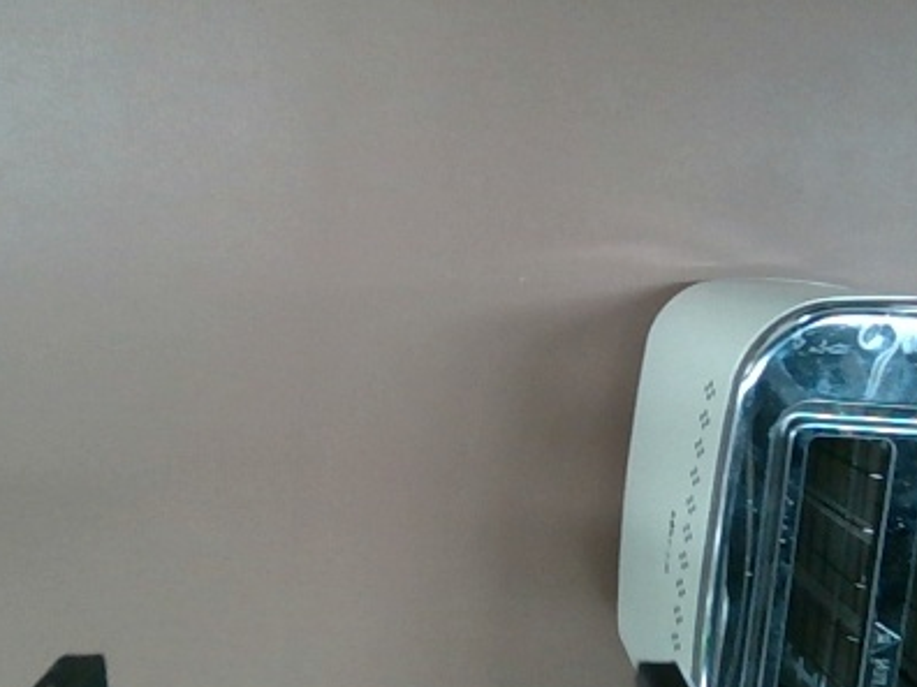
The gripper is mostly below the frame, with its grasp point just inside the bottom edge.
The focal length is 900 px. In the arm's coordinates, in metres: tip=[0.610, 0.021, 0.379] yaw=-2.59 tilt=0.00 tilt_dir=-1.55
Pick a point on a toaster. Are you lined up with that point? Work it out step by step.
Toaster: at (853, 489)
Where the gripper would land: (413, 383)
Offset right in the image ≈ 0.191 m
Offset up in the image ≈ -0.026 m
Image right, in the arm's axes = (cos(yaw), sin(yaw)) = (cos(-2.59), sin(-2.59)) = (-0.852, -0.524)
Image up, in the arm's axes = (-sin(yaw), cos(yaw)) = (0.524, -0.852)
Move = offset right × image right + offset up × image up = 0.191 × (-0.852, -0.524) + (-0.026) × (0.524, -0.852) = (-0.176, -0.078) m
Target = tip + move = (0.610, 0.021) + (-0.176, -0.078) = (0.434, -0.057) m
Length of the move = √((-0.176)² + (-0.078)²) = 0.193 m
Lined up (within 0.02 m)? 0.193 ≥ 0.02, so no
